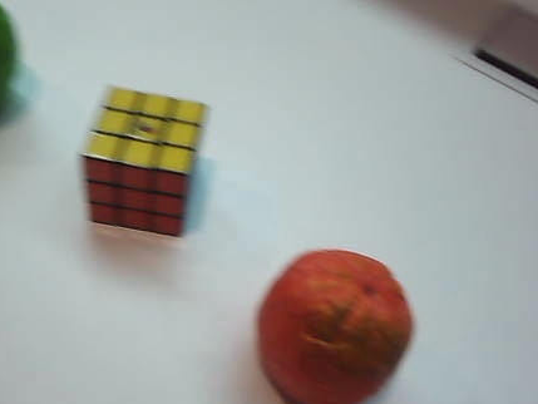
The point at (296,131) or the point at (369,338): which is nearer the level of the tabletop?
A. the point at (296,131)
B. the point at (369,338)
A
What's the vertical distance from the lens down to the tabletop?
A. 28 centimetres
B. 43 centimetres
A
